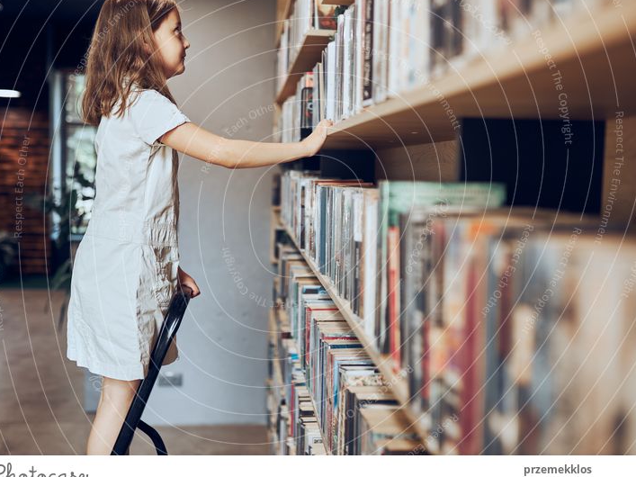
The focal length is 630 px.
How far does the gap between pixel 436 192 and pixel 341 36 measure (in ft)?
1.87

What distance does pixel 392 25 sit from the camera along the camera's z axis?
91 centimetres

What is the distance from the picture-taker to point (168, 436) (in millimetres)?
3025

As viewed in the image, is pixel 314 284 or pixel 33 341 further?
pixel 33 341

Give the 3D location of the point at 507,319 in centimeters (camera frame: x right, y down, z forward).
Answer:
(19, 8, 64)

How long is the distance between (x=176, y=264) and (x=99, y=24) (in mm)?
622

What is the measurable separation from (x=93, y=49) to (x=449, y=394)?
1298 mm

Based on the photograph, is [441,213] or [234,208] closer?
[441,213]

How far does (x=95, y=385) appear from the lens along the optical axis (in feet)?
10.1

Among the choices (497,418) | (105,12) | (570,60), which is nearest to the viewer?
(570,60)

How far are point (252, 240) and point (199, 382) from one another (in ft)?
2.53

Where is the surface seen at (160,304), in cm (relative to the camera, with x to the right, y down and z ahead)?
(-40, 17, 161)

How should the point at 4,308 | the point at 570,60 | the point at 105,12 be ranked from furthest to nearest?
the point at 4,308
the point at 105,12
the point at 570,60

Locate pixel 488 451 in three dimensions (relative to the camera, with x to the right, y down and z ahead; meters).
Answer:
(0.21, 0.26, 0.77)

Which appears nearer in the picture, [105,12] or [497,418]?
[497,418]

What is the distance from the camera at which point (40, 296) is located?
20.9 feet

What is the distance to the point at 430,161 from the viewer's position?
1.40 meters

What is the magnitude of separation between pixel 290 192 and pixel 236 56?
1037 mm

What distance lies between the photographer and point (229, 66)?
3.08 metres

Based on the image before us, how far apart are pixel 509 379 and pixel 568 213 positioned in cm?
30

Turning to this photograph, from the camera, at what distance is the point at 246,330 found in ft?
10.8

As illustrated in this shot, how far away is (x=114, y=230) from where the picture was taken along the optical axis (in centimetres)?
155

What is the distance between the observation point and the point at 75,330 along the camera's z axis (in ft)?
5.34
